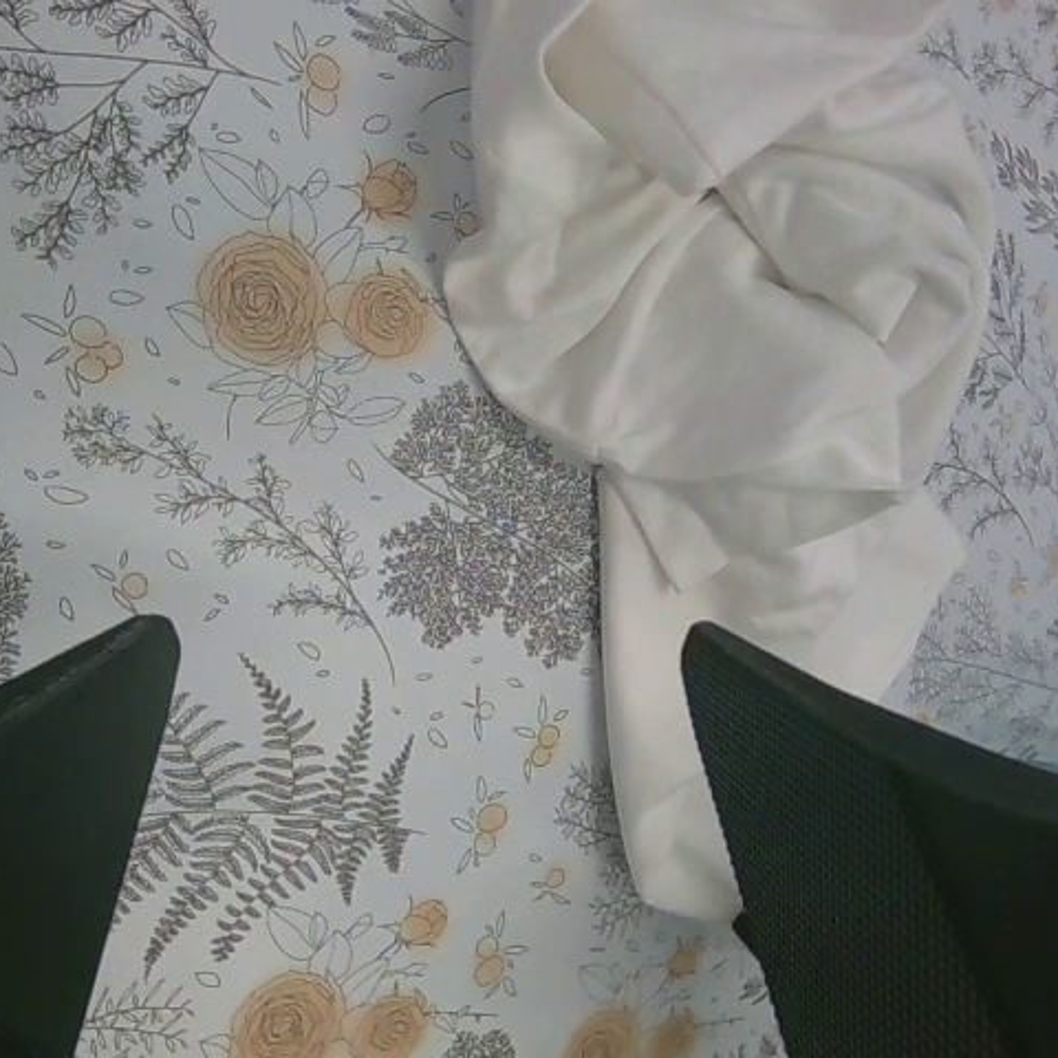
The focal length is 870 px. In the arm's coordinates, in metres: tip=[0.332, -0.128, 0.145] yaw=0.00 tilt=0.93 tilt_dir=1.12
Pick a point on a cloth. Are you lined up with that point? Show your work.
Cloth: pixel (719, 281)
Spot straight below the gripper: (213, 569)
Error right in the picture ≈ 0.150 m
Error up in the picture ≈ 0.092 m
Picture right, in the arm's axes = (cos(yaw), sin(yaw)) = (cos(0.00), sin(0.00)) = (1.000, 0.000)
Picture up, in the arm's axes = (-sin(yaw), cos(yaw)) = (0.000, 1.000)
Move = error right * picture right + error up * picture up = 0.150 * (1.000, 0.000) + 0.092 * (0.000, 1.000) = (0.150, 0.092) m
New position = tip + move = (0.332, -0.128) + (0.150, 0.092) = (0.482, -0.036) m
Distance to move = sqrt(0.150^2 + 0.092^2) = 0.176 m
Lined up (within 0.02 m)? 0.176 >= 0.02, so no
